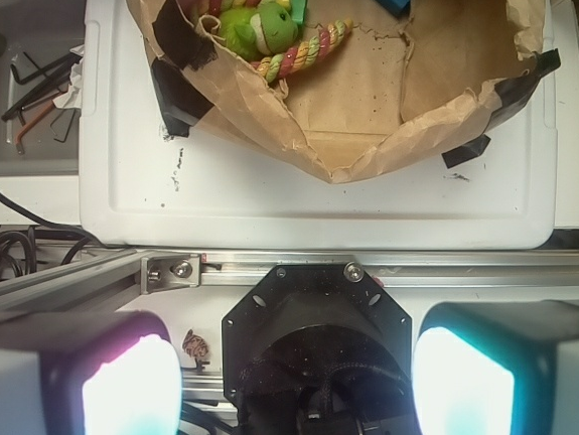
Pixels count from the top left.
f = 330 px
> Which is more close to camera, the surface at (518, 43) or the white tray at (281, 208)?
The surface at (518, 43), it seems.
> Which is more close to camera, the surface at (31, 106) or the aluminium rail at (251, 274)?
The aluminium rail at (251, 274), it seems.
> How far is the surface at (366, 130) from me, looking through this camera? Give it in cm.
I'd say 28.6 cm.
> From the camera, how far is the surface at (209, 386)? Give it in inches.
Depth: 12.3 in.
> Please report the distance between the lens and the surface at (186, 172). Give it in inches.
Approximately 11.1 in.
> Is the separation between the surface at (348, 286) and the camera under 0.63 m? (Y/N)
Y
